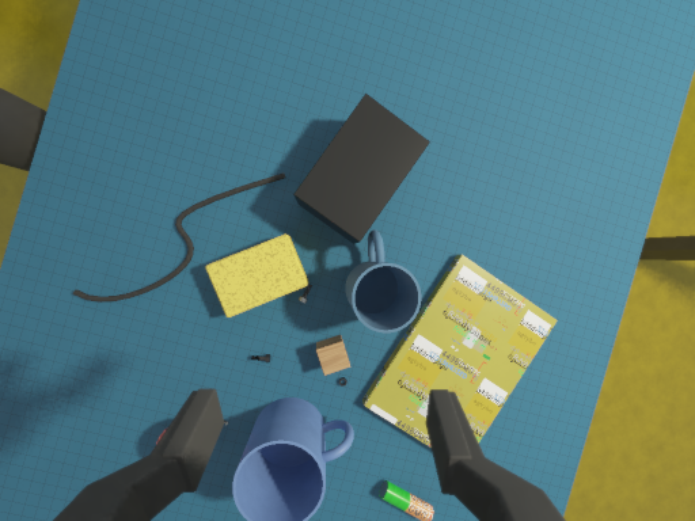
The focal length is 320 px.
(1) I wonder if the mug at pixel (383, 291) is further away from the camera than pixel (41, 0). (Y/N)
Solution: N.
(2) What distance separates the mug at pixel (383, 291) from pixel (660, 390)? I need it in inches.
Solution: 71.4 inches.
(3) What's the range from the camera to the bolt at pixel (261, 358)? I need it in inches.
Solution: 15.7 inches.
